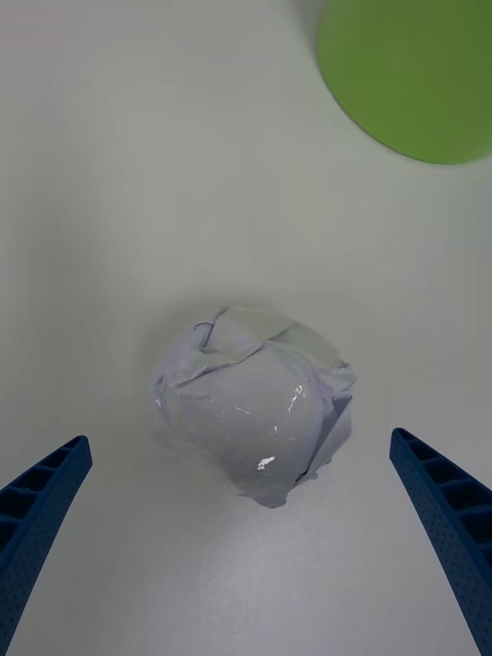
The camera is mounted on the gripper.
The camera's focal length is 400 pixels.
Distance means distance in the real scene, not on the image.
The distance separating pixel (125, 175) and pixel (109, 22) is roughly 105 millimeters.
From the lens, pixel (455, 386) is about 209 millimeters away.
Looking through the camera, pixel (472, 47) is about 175 millimeters away.
